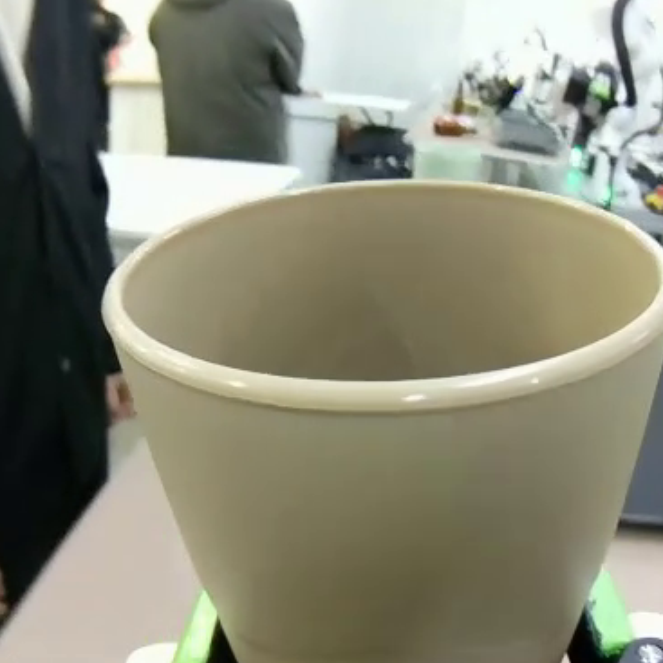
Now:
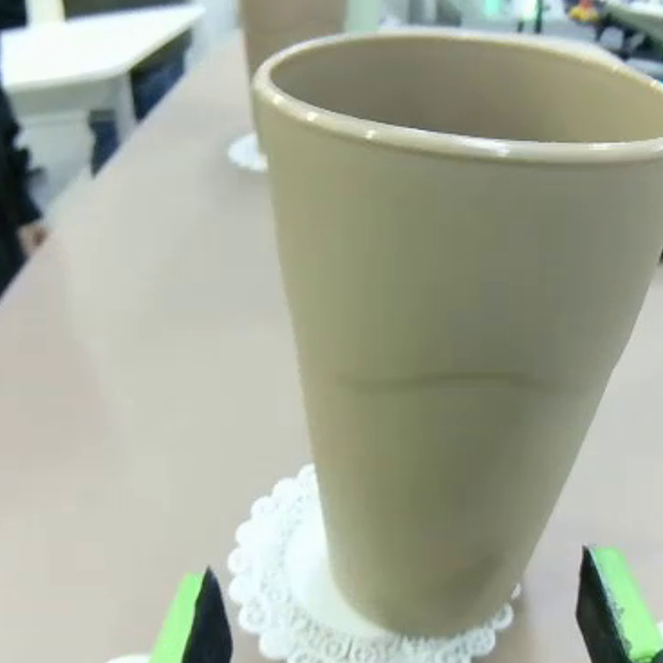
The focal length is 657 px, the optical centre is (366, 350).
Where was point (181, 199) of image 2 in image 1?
hidden
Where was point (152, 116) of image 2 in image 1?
hidden
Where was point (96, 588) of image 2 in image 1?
out of view
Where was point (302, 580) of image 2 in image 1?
out of view
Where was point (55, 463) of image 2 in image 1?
out of view
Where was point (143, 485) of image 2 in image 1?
out of view
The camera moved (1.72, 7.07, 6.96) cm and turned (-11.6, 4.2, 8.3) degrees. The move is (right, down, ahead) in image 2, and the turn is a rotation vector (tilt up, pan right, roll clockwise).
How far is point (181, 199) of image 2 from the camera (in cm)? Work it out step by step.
In image 1: hidden, so can't triangulate
Depth ~ 43.7 cm
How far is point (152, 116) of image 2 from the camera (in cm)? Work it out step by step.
In image 1: hidden, so can't triangulate
Depth ~ 59.7 cm
